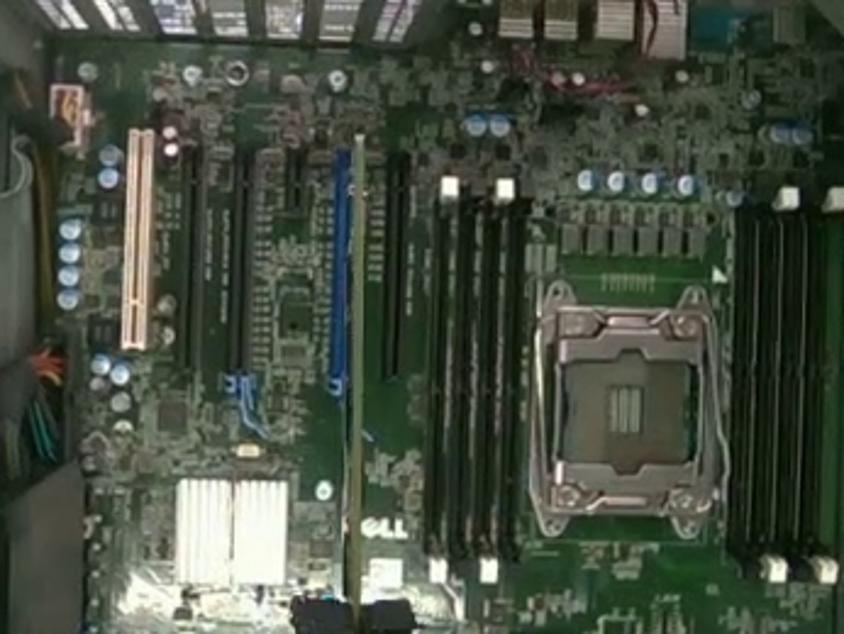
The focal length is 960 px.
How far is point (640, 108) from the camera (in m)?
0.38
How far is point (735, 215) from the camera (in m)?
0.39
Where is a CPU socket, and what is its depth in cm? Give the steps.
Location: (628, 379)
Opposite edges: (626, 308), (626, 515)
Apparent size = 515 − 308 = 207 px
True size ≈ 8.3 cm
Depth = focal length × true size / apparent size = 960 × 8.3 / 207 = 38.5 cm
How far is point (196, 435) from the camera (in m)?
0.38
